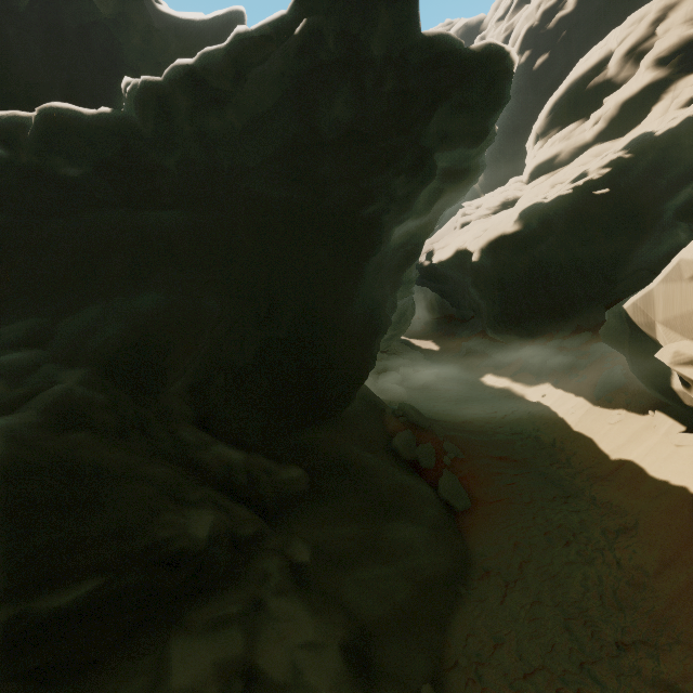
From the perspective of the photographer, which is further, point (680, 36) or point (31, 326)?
point (680, 36)

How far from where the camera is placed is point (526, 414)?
18.5 meters

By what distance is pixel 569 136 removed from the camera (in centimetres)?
2941

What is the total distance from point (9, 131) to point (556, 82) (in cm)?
5451

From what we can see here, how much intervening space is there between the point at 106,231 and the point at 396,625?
47.7 feet

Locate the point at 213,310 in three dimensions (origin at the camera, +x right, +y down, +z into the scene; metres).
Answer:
(-4.12, -1.13, 10.75)

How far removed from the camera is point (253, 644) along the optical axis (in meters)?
6.86

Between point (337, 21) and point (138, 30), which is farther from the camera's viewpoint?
point (138, 30)

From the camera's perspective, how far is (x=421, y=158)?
39.2 feet

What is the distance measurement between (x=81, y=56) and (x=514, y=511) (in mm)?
47417

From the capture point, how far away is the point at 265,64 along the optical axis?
11.3 metres

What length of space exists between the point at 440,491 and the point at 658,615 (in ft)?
18.3

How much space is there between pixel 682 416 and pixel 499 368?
13.4 meters

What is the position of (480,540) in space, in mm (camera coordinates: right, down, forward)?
(4001, 5815, 10367)

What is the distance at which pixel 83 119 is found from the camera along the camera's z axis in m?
12.4

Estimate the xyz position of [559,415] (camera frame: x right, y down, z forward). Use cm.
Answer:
(1068, 345, 1739)

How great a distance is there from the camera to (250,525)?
848 cm

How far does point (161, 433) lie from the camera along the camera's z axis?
9.29m

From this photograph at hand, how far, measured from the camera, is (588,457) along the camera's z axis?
1380 cm

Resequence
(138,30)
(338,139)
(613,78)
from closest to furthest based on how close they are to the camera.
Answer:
1. (338,139)
2. (613,78)
3. (138,30)

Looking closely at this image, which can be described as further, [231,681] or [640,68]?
[640,68]

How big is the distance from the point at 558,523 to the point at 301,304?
35.4 feet

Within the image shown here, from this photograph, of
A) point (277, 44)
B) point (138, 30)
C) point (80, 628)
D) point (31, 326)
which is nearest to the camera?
point (80, 628)
